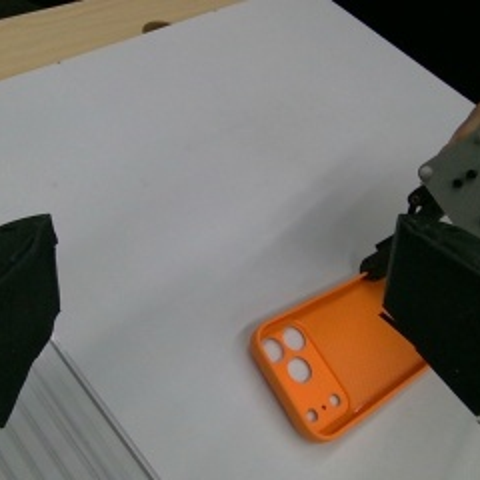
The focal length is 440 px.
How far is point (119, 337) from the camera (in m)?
0.255
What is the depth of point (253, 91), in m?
0.420
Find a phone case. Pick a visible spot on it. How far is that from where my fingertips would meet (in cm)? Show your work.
Where the fingertips would meet: at (234, 247), depth ≈ 11.2 cm
Phone case: at (335, 361), depth ≈ 28.1 cm
Ahead = object depth - fingertip depth = 28.1 - 11.2 = 16.9 cm
Right of the fingertips ≈ 8.1 cm
Down from the fingertips ≈ 7.6 cm
Distance = √(ahead² + right² + down²) = √(16.9² + 8.1² + 7.6²) = 20.2 cm
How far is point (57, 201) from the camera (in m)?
0.295
